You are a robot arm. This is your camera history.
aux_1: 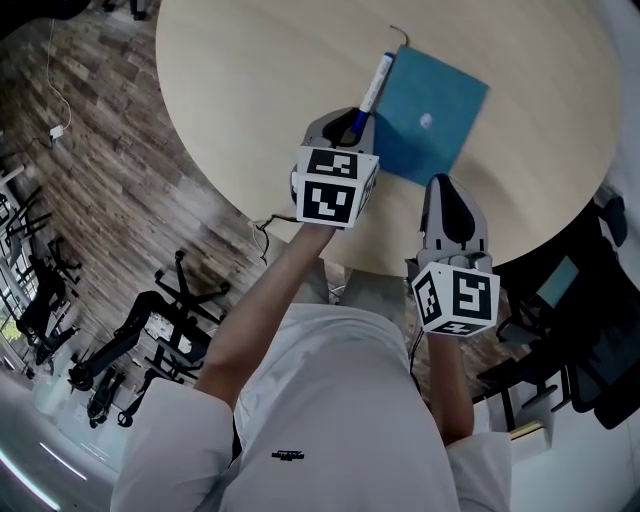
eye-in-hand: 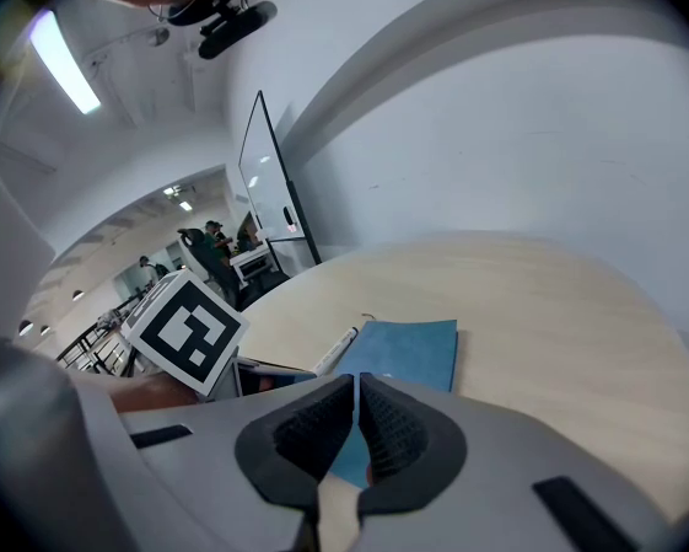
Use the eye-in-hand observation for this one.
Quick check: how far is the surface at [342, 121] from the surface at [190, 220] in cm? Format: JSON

{"result_cm": 494.5}

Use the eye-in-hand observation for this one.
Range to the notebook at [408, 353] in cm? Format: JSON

{"result_cm": 21.7}

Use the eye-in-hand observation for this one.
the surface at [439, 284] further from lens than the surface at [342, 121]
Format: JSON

{"result": false}

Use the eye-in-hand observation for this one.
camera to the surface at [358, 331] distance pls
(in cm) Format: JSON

{"result_cm": 30.4}

